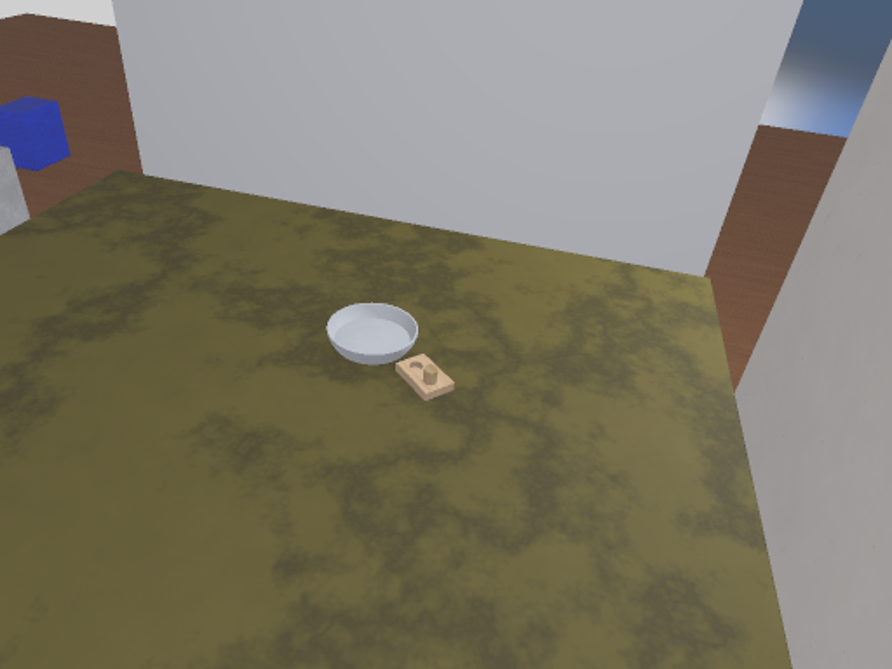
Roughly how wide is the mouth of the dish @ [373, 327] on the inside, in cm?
around 11 cm
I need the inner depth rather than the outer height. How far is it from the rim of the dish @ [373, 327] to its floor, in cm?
around 2 cm
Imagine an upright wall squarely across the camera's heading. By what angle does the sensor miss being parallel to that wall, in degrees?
around 35 deg
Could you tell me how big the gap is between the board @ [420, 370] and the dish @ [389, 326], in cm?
around 1 cm
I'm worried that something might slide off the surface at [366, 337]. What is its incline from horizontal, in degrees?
around 0 deg
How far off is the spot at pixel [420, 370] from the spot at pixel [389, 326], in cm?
around 11 cm
